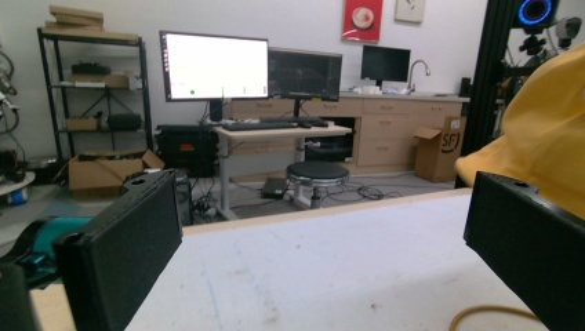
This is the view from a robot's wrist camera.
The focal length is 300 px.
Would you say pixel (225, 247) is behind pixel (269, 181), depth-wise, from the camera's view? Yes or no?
No.

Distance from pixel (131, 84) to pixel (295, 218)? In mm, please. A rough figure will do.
2660 millimetres.

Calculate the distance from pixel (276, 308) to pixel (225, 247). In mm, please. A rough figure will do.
154 millimetres.

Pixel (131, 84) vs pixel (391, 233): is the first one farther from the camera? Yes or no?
Yes.

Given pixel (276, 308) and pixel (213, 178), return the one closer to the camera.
Pixel (276, 308).

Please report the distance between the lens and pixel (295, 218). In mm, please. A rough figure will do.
576 millimetres.

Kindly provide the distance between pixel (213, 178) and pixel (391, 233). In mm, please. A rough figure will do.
2451 millimetres.

